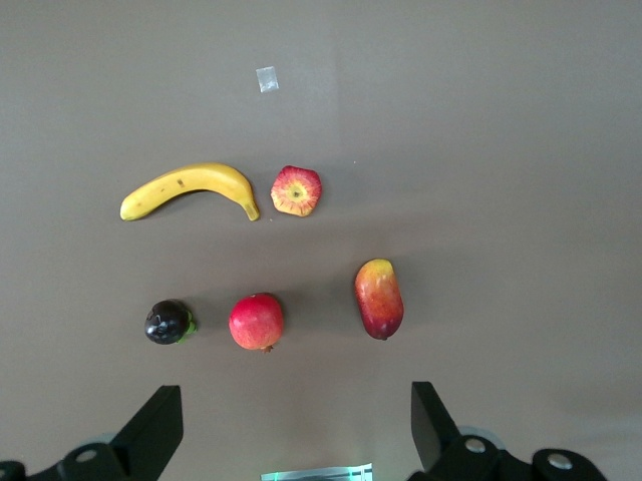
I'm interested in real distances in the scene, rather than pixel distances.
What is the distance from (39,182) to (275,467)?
1.919 ft

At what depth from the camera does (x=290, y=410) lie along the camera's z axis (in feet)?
2.114

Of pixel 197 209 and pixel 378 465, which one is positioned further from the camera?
pixel 378 465

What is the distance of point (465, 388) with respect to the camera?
2.109 feet

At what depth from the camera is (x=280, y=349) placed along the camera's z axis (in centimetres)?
61.5

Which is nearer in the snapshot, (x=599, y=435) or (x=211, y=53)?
(x=211, y=53)

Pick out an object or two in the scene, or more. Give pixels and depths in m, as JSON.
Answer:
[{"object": "banana", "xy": [192, 188], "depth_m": 0.516}, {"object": "apple", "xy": [298, 190], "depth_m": 0.495}]

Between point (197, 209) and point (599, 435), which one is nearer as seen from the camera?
point (197, 209)

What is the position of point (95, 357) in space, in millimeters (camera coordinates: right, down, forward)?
(-361, 178, 610)

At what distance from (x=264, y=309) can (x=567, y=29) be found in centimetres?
55.0

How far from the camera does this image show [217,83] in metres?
0.512

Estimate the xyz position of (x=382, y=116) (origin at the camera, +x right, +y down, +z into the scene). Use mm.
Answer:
(80, -175, 529)

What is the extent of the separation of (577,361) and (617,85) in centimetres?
42.5

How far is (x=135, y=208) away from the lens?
0.523 metres

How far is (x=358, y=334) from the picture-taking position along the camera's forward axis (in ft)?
2.007

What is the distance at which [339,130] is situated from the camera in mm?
533

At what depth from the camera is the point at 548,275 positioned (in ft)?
1.953

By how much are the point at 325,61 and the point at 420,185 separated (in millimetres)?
213
